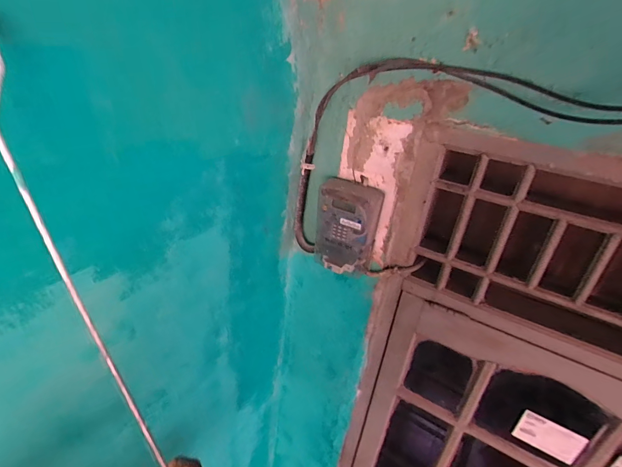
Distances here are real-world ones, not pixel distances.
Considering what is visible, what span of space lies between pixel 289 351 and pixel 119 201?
2.613 ft

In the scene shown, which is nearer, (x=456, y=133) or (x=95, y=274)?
(x=95, y=274)

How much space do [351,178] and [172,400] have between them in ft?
2.022

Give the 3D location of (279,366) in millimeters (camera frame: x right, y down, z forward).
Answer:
(-103, 436, 1157)

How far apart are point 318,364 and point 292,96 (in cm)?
78.1

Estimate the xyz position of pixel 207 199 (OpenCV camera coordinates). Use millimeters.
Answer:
(-188, -61, 639)

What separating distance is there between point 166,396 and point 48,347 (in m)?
0.317

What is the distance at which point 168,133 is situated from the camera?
522 mm

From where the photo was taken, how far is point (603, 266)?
2.390ft

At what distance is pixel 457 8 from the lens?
0.598 m

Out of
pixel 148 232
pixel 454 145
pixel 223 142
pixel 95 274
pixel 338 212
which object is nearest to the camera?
pixel 95 274

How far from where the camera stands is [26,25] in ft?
1.137

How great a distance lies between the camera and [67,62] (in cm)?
38.4

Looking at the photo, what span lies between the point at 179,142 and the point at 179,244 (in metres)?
0.177

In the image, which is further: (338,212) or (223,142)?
(338,212)

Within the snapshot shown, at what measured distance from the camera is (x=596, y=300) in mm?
691

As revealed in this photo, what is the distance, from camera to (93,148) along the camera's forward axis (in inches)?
17.25

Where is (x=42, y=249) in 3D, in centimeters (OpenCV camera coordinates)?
(-32.5, 1.9, 42.4)

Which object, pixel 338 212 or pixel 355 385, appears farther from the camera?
pixel 355 385

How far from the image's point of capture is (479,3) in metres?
0.570

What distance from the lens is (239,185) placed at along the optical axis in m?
0.694

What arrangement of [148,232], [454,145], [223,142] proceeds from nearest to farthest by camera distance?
[148,232] → [223,142] → [454,145]

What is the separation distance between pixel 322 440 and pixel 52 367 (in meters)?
0.986
